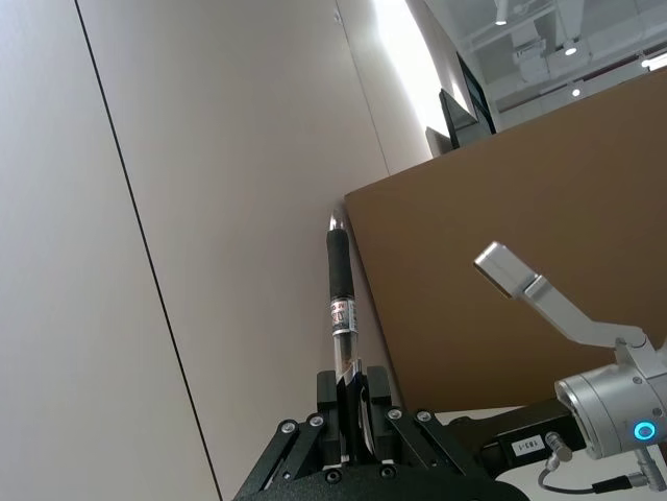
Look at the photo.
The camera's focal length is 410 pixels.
[request] What is the depth value of the spot at pixel (215, 68) (inches)? A rough figure will do. Say it as you would aloud.
[reply] Thirty inches
[request] camera to the spot at pixel (274, 214) distance pls
In inches, please. A rough figure will do. Say it as you would aloud.
[reply] Thirty-two inches
[request] which of the spot at pixel (515, 401) and the spot at pixel (143, 482) does the camera see from farther away
[reply] The spot at pixel (515, 401)
